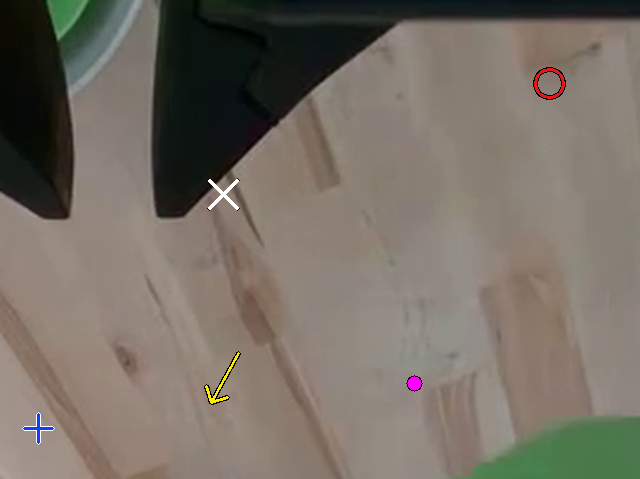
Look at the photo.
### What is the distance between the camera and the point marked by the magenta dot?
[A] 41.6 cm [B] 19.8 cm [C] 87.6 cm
[A] 41.6 cm

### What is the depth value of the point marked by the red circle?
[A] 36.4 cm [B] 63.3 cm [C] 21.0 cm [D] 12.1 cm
[A] 36.4 cm

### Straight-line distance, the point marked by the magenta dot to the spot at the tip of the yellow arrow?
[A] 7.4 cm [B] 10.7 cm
[B] 10.7 cm

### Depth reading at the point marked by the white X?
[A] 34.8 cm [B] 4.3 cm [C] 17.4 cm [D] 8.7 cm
[A] 34.8 cm

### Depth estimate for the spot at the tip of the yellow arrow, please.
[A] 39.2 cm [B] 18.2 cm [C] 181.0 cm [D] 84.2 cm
[A] 39.2 cm

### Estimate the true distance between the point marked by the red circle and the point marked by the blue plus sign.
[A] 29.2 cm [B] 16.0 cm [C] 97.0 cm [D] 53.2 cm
[A] 29.2 cm

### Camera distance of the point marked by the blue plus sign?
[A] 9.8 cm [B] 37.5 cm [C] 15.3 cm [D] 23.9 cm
[B] 37.5 cm

